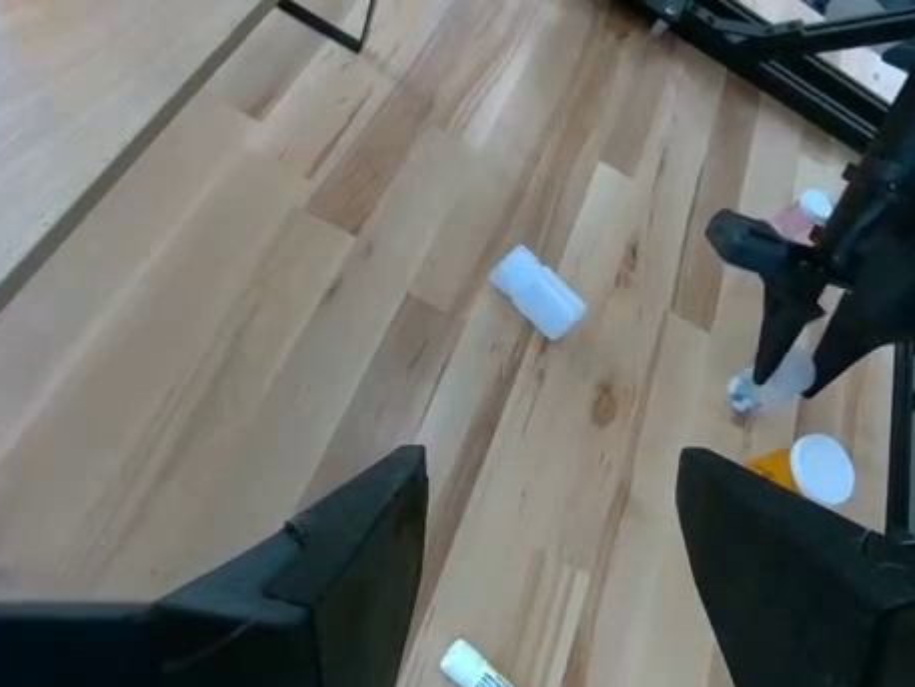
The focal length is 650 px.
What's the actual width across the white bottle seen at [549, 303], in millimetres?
Around 34 mm, I'd say.
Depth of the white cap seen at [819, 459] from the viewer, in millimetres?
About 409 mm.
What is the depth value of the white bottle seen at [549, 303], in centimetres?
I'd estimate 42.6 cm.
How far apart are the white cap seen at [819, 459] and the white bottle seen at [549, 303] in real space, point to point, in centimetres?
The distance is about 19.8 cm.
